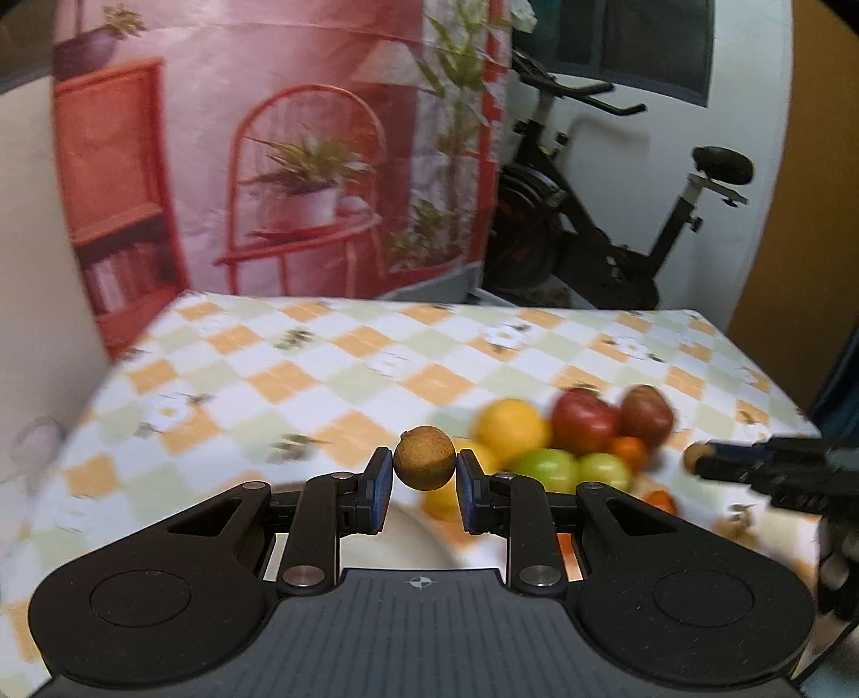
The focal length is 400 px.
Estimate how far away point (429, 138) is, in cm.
99.7
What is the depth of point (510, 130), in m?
1.255
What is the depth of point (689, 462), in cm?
23.8
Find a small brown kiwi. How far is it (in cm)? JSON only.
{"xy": [424, 456], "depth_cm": 14.7}
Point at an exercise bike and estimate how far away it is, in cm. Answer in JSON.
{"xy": [529, 251], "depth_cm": 140.8}
